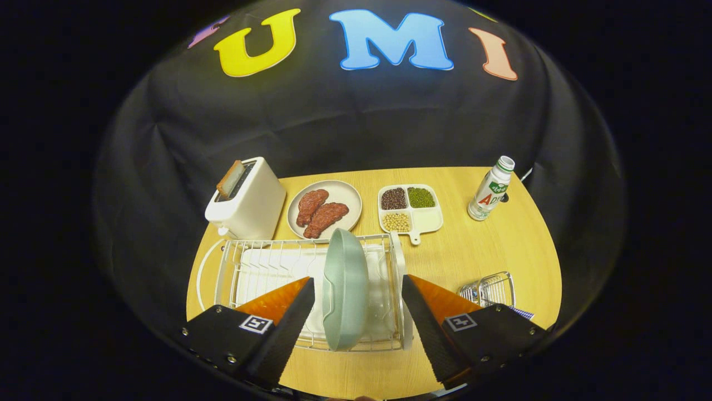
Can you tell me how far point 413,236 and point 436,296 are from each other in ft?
0.926

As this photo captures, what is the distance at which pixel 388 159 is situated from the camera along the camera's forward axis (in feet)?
2.071

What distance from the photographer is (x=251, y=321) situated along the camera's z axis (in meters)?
0.061

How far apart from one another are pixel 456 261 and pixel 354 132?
50.9 cm

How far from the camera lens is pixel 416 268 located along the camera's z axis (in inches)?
13.66

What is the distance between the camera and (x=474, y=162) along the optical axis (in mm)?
629

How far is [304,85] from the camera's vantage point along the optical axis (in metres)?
0.389

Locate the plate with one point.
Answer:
(345,289)

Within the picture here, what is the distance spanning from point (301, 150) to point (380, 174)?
11.33 inches

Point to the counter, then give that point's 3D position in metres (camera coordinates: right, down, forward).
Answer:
[500,250], at (0.339, 0.120, 0.335)

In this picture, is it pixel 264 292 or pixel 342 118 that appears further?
pixel 342 118

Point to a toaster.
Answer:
[247, 198]

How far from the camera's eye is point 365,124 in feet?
1.695

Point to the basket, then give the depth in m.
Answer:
(489, 289), 0.266 m

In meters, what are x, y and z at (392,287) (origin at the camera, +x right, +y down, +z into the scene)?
(0.060, 0.172, 0.312)

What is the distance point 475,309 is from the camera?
7.6 centimetres

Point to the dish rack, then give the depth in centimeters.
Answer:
(250, 267), 36.0 centimeters

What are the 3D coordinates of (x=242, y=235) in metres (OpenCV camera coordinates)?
(-0.267, 0.072, 0.342)

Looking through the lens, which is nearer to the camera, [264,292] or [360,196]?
[264,292]

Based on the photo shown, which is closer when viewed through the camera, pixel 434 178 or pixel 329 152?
pixel 434 178

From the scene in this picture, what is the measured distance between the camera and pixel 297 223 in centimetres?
43.5

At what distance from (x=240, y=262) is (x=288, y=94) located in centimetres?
54.8
